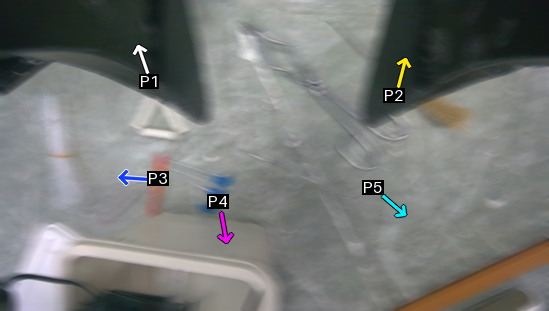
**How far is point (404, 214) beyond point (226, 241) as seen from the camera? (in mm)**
53 mm

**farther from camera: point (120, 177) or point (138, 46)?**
Point (120, 177)

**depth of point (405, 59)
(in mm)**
99 mm

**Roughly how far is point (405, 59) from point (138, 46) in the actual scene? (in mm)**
87 mm

